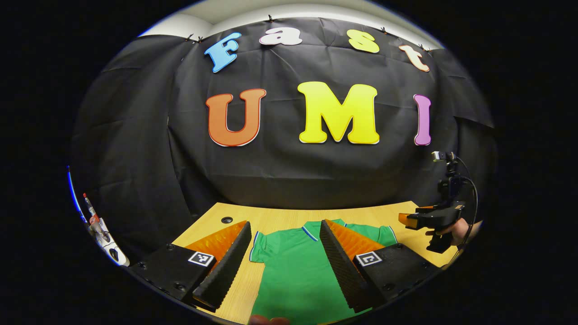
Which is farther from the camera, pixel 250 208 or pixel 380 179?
pixel 250 208

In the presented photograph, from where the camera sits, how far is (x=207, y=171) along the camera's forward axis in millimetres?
630

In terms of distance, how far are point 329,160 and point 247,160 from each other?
1.119ft

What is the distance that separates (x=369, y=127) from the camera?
0.497m

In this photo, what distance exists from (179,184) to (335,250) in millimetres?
802

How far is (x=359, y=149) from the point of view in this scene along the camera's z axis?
525 millimetres

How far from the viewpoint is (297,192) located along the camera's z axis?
60.9cm

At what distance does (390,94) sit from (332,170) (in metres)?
0.487

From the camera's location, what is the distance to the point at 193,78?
20.42 inches

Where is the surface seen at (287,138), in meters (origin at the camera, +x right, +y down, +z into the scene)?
(-0.001, -0.119, 0.562)

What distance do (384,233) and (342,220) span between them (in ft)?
0.598

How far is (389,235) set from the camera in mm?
352

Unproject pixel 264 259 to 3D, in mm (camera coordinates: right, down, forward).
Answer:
(-68, 307, 329)

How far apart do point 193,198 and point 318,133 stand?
0.742m

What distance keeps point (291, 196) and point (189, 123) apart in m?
0.630

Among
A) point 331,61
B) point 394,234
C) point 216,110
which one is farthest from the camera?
point 216,110

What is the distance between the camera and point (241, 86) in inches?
21.43

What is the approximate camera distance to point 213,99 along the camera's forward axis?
0.561 m

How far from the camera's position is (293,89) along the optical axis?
513 millimetres

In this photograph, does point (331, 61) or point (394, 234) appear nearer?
point (394, 234)

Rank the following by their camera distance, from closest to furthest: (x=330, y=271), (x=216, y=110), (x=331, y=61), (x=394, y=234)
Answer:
(x=330, y=271) → (x=394, y=234) → (x=331, y=61) → (x=216, y=110)

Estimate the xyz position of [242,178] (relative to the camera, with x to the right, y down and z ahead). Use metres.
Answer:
(-0.206, 0.070, 0.623)

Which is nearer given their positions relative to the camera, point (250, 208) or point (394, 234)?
point (394, 234)
